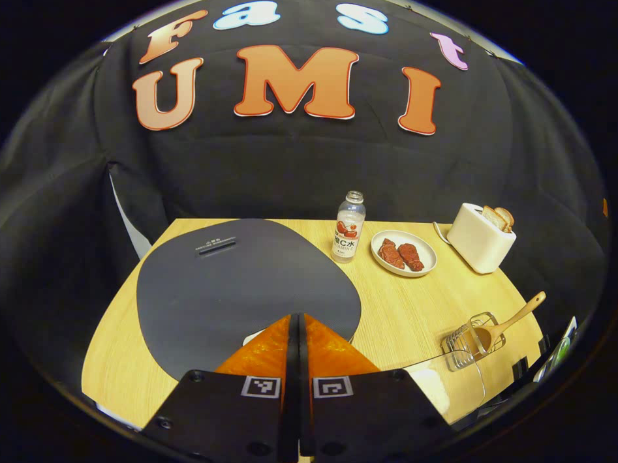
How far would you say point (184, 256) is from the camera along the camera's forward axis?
204 mm

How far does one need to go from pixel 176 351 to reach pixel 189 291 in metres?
0.068

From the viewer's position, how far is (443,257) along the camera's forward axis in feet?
1.845

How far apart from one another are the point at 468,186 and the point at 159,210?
4.532 feet

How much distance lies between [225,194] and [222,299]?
24.38 inches

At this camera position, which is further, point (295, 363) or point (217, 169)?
point (217, 169)

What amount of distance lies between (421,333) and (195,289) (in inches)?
16.19

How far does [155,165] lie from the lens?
0.634m

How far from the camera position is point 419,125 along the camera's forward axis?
1.775 feet

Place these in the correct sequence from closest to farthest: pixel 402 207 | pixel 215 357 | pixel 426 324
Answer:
pixel 215 357, pixel 426 324, pixel 402 207

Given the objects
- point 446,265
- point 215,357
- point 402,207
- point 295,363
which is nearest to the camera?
point 295,363

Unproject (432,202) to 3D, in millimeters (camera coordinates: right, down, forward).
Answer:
(493, -131, 715)

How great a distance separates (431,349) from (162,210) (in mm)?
1143

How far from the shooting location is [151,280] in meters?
0.168

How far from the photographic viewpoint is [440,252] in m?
0.586

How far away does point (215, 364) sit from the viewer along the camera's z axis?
11.0 centimetres

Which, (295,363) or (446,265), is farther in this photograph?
(446,265)

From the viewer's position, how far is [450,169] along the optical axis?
627 mm

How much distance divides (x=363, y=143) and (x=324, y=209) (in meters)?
0.294

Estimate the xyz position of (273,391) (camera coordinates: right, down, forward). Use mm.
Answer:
(-12, 67, 54)

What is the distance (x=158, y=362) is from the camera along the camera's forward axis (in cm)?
9.9

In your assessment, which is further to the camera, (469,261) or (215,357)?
(469,261)

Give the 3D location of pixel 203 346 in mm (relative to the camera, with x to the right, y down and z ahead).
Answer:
(-78, 100, 121)
